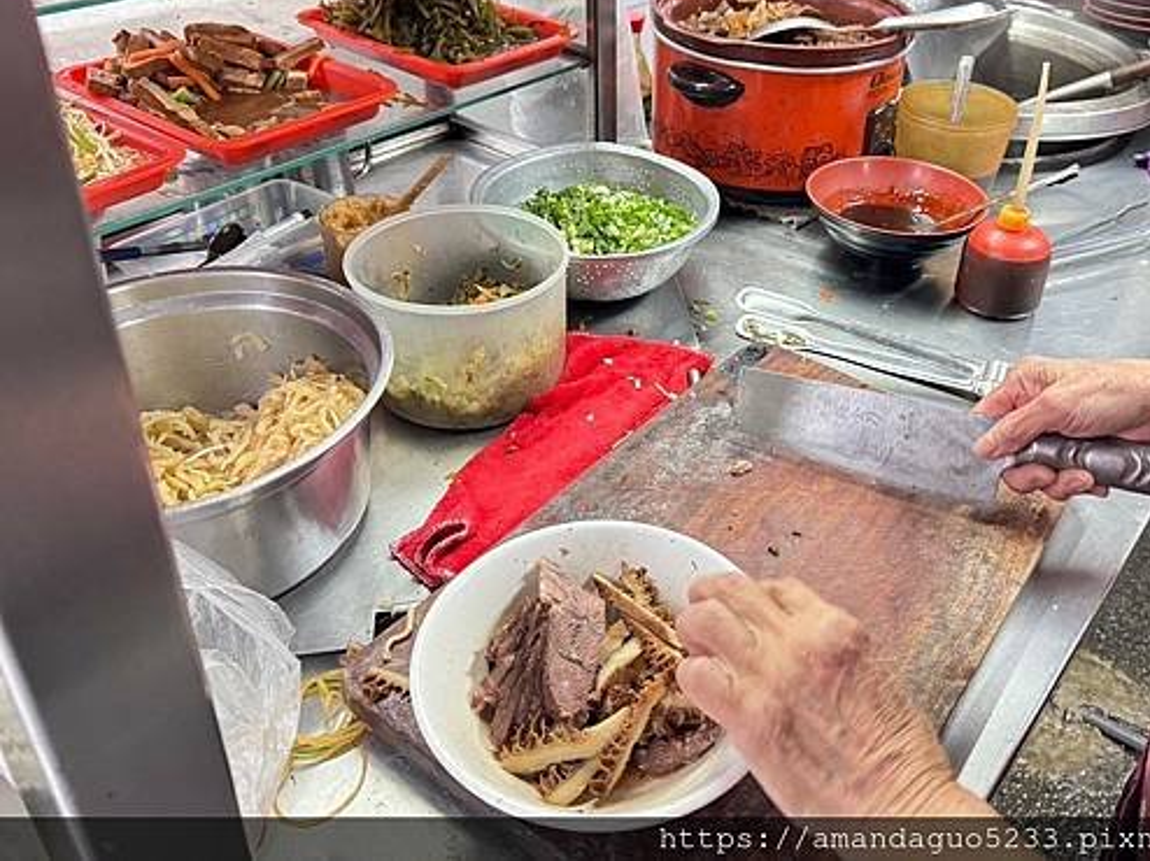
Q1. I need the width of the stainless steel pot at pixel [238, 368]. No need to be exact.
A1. 8 inches

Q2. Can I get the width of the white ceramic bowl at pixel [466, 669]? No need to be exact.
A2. 7 inches

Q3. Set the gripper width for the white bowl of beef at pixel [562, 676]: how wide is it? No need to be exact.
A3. 7 inches

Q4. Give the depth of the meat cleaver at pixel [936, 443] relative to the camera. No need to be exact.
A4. 39 inches

